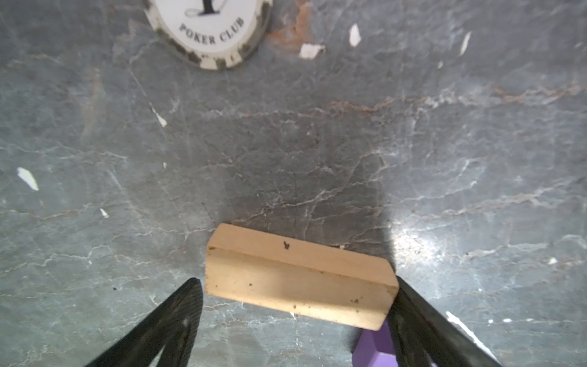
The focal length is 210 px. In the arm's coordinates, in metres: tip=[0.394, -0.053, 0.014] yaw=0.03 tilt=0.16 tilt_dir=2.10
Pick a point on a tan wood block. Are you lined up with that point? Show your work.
Tan wood block: pixel (270, 270)
Where the gripper would land: (291, 293)
Gap right in the picture ~ -0.007 m
Gap up in the picture ~ 0.022 m
Picture right, in the arm's axes = (cos(yaw), sin(yaw)) = (cos(0.03), sin(0.03)) = (1.000, 0.030)
Picture up, in the arm's axes = (-sin(yaw), cos(yaw)) = (-0.030, 1.000)
Move = gap right * picture right + gap up * picture up = -0.007 * (1.000, 0.030) + 0.022 * (-0.030, 1.000) = (-0.008, 0.022) m
Target = tip + move = (0.394, -0.053) + (-0.008, 0.022) = (0.386, -0.031) m
Distance to move = sqrt((-0.008)**2 + 0.022**2) = 0.023 m
Lined up (within 0.02 m)? 0.023 >= 0.02, so no
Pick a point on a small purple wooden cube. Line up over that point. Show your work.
Small purple wooden cube: pixel (374, 353)
Where the gripper would land: (291, 293)
Gap right in the picture ~ 0.037 m
Gap up in the picture ~ -0.024 m
Picture right, in the arm's axes = (cos(yaw), sin(yaw)) = (cos(0.03), sin(0.03)) = (1.000, 0.030)
Picture up, in the arm's axes = (-sin(yaw), cos(yaw)) = (-0.030, 1.000)
Move = gap right * picture right + gap up * picture up = 0.037 * (1.000, 0.030) + (-0.024) * (-0.030, 1.000) = (0.038, -0.023) m
Target = tip + move = (0.394, -0.053) + (0.038, -0.023) = (0.432, -0.076) m
Distance to move = sqrt(0.038**2 + (-0.023)**2) = 0.044 m
Already lined up (within 0.02 m)? 0.044 >= 0.02, so no
